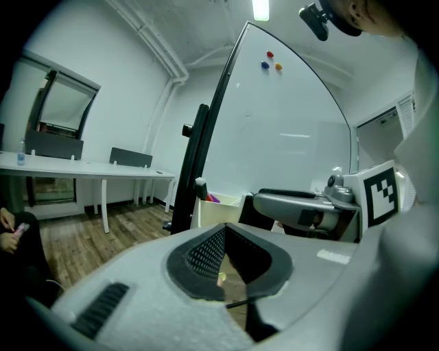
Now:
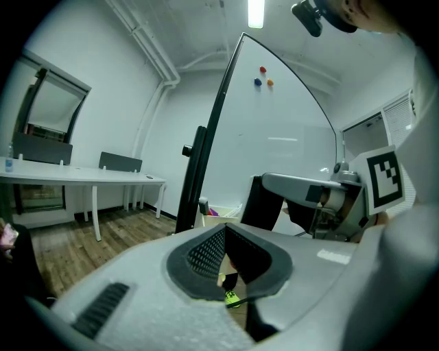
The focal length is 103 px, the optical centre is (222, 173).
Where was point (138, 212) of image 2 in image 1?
[148, 207]
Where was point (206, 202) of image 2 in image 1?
[203, 184]
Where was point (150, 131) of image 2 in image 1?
[160, 128]
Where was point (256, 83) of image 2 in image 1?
[263, 66]
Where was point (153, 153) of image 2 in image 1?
[164, 149]
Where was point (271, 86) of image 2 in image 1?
[280, 70]
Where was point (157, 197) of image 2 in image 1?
[166, 192]
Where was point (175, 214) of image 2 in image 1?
hidden
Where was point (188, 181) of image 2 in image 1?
[187, 163]
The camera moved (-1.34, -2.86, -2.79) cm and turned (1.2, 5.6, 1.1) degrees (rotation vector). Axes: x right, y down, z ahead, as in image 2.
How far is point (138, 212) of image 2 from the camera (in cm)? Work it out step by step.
In image 1: (148, 207)
Lens distortion: too large to triangulate
Depth ≈ 164.0 cm
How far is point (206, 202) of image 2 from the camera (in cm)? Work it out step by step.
In image 1: (203, 184)
Lens distortion: small
With the camera's turn undone = (203, 184) rotated by (-1.2, -5.6, -1.1) degrees = (193, 187)
Disparity in y = 187 − 202 = -15 px
Pixels from centre = 187 − 173 = 14 px
Depth = (focal length × move down − pixels from centre × move ahead) / disparity = (103 × (-2.86) − 14 × (-2.79)) / (-15) = (-294.58 − (-39.06)) / (-15) = -255.52 / (-15) = 17.0 cm
